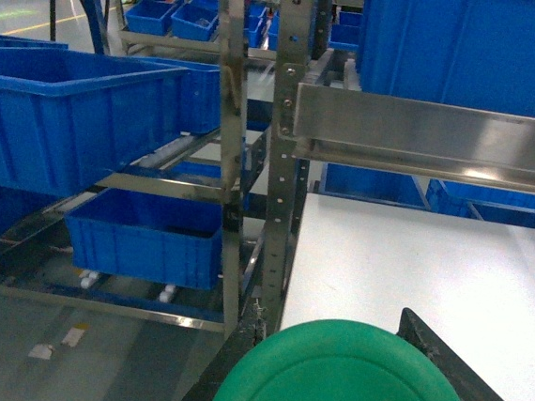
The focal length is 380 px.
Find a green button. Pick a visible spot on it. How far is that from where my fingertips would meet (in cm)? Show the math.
Where the fingertips would meet: pixel (328, 317), depth ≈ 10.1 cm
Green button: pixel (340, 399), depth ≈ 6.2 cm
Ahead = object depth − fingertip depth = 6.2 − 10.1 = -3.9 cm
Right of the fingertips ≈ -0.2 cm
Down from the fingertips ≈ 0.5 cm
Total distance = √(ahead² + right² + down²) = √((-3.9)² + (-0.2)² + 0.5²) = 3.9 cm
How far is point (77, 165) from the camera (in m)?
0.589
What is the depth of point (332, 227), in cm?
56.6
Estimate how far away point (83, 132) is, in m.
0.584
